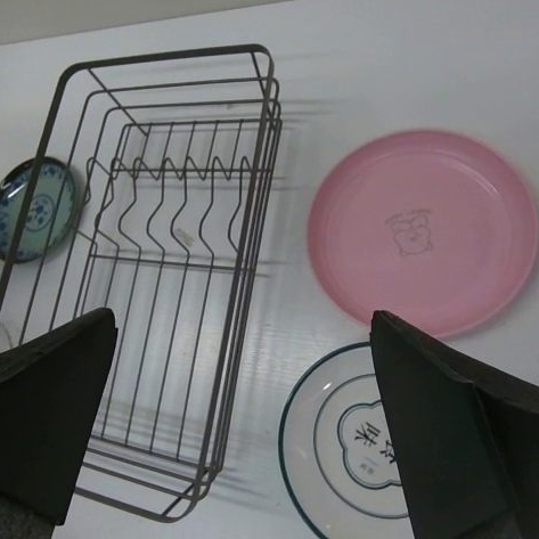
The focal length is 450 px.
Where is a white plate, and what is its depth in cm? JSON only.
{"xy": [352, 438], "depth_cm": 39.3}
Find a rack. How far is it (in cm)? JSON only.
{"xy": [163, 56], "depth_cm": 44.0}
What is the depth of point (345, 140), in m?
0.475
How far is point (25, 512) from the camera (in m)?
0.093
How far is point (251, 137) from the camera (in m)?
0.516
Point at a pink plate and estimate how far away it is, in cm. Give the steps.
Pixel: (423, 231)
Edges: (309, 212), (535, 249)
Apparent size = √((535 − 309)² + (249 − 212)²) = 229 px
Real size ≈ 20.0 cm
Depth = focal length × real size / apparent size = 450 × 20.0 / 229 = 39.3 cm
